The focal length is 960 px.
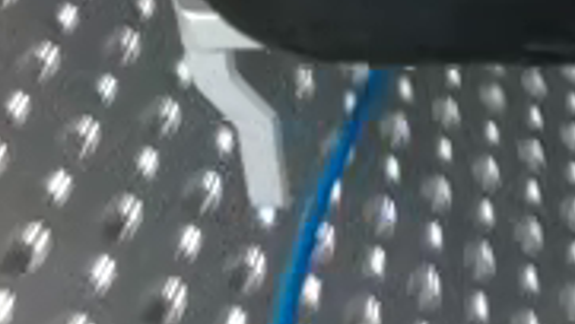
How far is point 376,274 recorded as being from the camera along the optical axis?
0.222m

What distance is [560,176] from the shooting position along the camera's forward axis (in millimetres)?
267

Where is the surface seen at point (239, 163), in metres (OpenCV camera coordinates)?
(-0.011, 0.000, 0.222)

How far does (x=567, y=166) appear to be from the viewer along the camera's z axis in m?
0.269

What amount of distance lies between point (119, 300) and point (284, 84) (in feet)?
0.243

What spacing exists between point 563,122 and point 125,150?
0.135 metres

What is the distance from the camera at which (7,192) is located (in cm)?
19.6

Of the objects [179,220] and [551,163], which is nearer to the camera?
[179,220]

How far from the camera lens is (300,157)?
23.2 centimetres

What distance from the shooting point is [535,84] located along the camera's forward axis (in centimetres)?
28.2

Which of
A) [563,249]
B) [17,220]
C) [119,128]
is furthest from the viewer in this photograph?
[563,249]

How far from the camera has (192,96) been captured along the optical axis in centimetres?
22.7

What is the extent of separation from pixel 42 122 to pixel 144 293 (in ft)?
0.140

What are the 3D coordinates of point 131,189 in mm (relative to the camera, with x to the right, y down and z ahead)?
(-32, 6, 207)

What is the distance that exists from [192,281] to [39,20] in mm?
69

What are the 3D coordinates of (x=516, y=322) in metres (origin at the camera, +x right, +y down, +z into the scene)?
(0.055, 0.039, 0.231)

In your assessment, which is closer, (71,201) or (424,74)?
(71,201)

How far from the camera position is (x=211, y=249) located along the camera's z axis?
20.7 cm

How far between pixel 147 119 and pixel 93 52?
0.065ft

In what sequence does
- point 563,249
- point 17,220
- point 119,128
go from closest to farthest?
point 17,220, point 119,128, point 563,249

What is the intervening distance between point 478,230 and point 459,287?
1.9 centimetres

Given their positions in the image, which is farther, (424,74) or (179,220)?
(424,74)

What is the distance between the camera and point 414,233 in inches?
9.19
